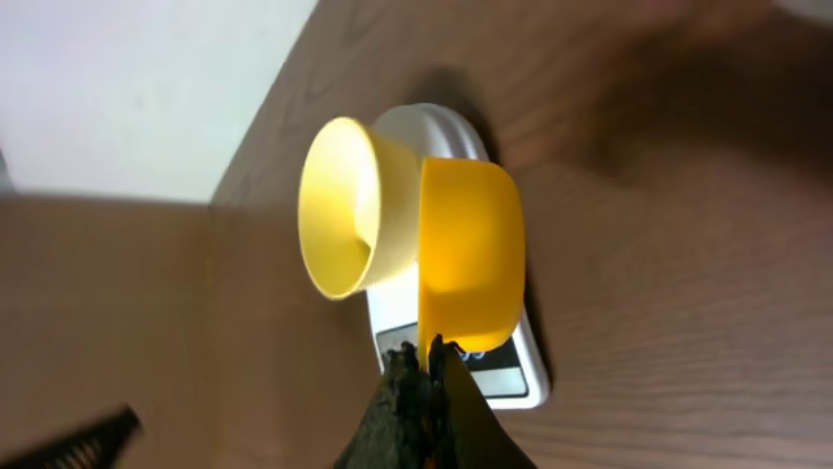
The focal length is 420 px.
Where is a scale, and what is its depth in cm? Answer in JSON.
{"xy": [426, 125], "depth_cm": 27.9}
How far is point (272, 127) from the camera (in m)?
0.647
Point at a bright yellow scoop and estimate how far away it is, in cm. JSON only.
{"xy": [473, 255], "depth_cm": 11.0}
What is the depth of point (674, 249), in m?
0.191
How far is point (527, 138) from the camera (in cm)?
25.9
